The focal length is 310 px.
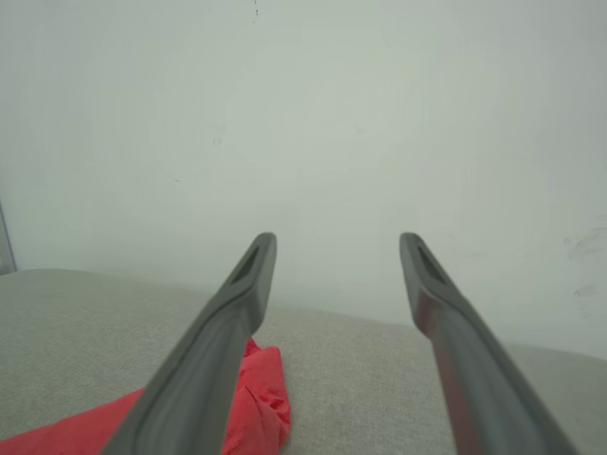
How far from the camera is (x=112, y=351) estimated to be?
38.4cm

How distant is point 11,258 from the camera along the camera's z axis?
0.99 m

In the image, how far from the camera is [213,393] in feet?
0.21

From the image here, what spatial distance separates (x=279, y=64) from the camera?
0.60 meters

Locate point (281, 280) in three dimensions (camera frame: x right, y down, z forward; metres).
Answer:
(-0.048, 0.119, 0.707)

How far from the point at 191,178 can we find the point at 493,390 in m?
0.73

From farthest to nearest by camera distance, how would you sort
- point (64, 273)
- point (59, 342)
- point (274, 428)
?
point (64, 273), point (59, 342), point (274, 428)

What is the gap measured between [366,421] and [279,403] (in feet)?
0.27

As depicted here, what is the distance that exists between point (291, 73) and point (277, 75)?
27 mm

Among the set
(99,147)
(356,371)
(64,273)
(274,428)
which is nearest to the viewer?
(274,428)

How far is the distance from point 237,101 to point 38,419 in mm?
567

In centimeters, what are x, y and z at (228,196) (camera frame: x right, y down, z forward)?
(-16.3, -6.9, 69.9)

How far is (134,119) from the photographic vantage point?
0.73 meters

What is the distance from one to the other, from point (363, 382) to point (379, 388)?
0.062 feet

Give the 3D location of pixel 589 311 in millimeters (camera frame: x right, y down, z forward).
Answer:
(541, 161, 520)

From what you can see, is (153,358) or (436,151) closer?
(153,358)

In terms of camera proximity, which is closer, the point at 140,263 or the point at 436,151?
the point at 436,151

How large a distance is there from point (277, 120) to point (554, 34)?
0.50m

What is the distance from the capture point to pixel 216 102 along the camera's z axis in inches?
25.86

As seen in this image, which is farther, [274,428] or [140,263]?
[140,263]

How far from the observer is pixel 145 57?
0.68 meters

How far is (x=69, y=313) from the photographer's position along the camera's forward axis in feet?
1.54

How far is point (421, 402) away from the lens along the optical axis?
11.99 inches
